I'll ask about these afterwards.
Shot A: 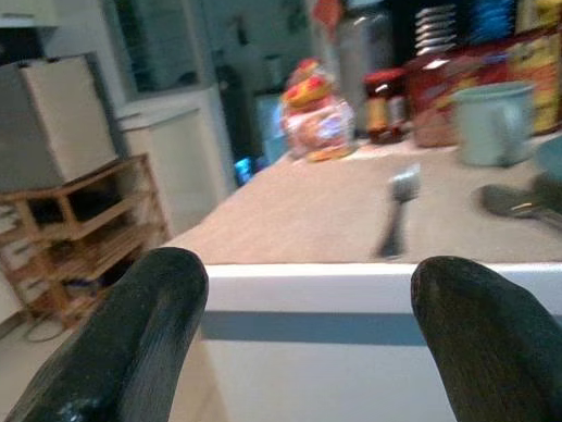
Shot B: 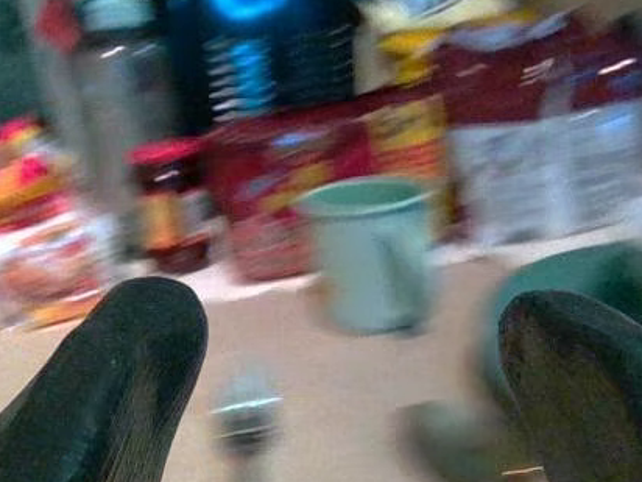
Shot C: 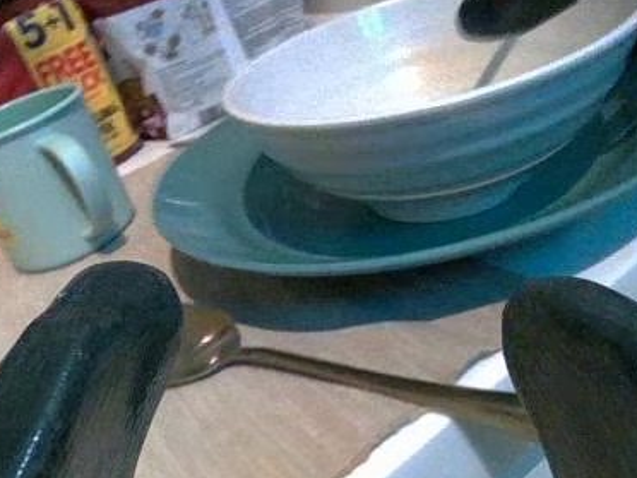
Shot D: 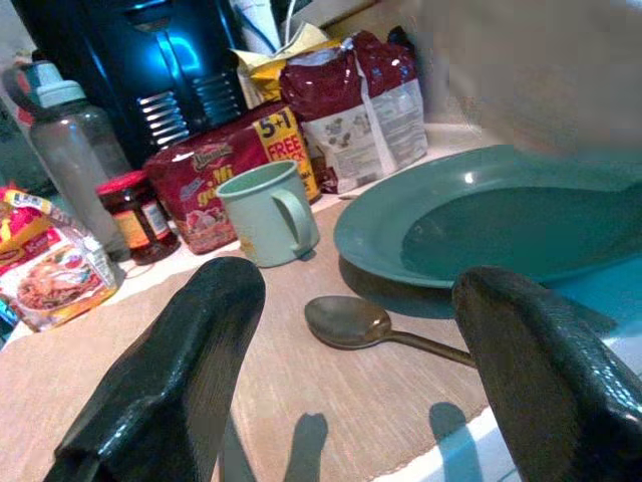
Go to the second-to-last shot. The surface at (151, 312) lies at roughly 88 millimetres from the camera.
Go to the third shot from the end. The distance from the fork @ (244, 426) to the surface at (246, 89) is 425 millimetres.
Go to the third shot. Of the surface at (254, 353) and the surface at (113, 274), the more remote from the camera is the surface at (254, 353).
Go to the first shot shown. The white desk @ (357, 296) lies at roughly 326 millimetres from the camera.
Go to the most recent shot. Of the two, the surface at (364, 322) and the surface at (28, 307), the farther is the surface at (28, 307).
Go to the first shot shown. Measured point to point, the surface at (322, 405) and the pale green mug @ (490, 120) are 335 millimetres apart.
